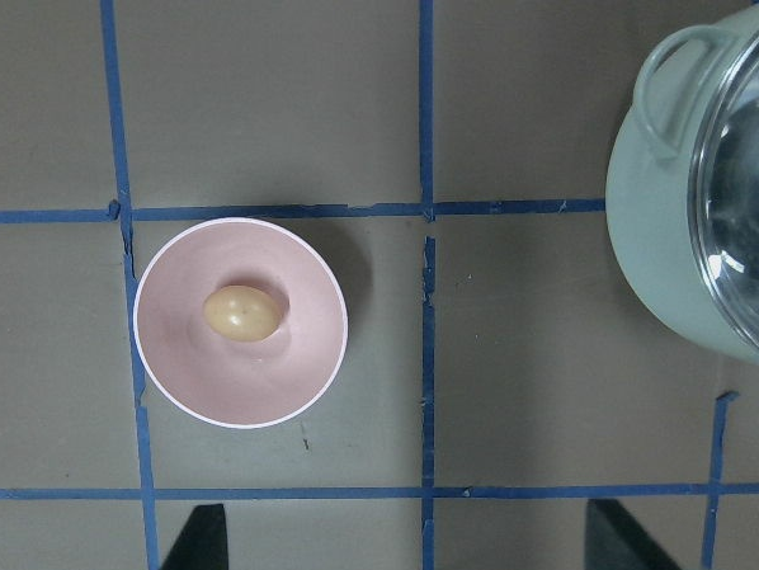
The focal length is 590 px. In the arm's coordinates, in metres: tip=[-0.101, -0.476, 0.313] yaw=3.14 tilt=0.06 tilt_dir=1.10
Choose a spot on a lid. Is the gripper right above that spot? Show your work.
Lid: pixel (721, 257)
Spot straight below the gripper: (382, 314)
Error right in the image ~ 0.190 m
Error up in the image ~ 0.055 m
Image right, in the arm's axes = (cos(yaw), sin(yaw)) = (cos(3.14), sin(3.14)) = (-1.000, 0.002)
Image up, in the arm's axes = (-sin(yaw), cos(yaw)) = (-0.002, -1.000)
Move = error right * image right + error up * image up = 0.190 * (-1.000, 0.002) + 0.055 * (-0.002, -1.000) = (-0.190, -0.055) m
Target = tip + move = (-0.101, -0.476) + (-0.190, -0.055) = (-0.291, -0.531) m
Distance to move = sqrt((-0.190)**2 + (-0.055)**2) = 0.198 m
Lined up (within 0.02 m)? 0.198 >= 0.02, so no
